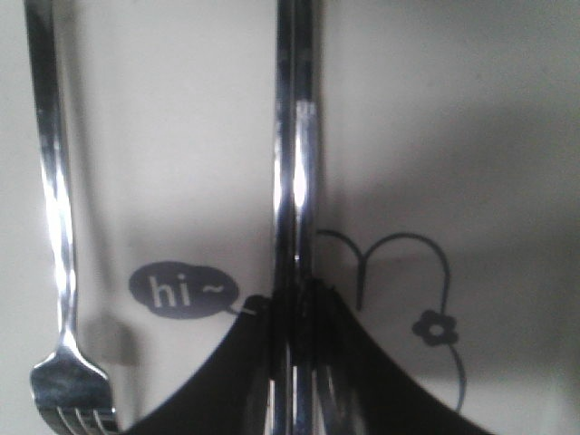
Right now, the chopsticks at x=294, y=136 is 50mm from the gripper tips.
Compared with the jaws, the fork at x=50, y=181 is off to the left.
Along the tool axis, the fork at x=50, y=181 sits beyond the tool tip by 17mm.
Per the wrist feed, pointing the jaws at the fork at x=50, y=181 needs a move up.
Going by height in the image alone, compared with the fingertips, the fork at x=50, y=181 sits higher.
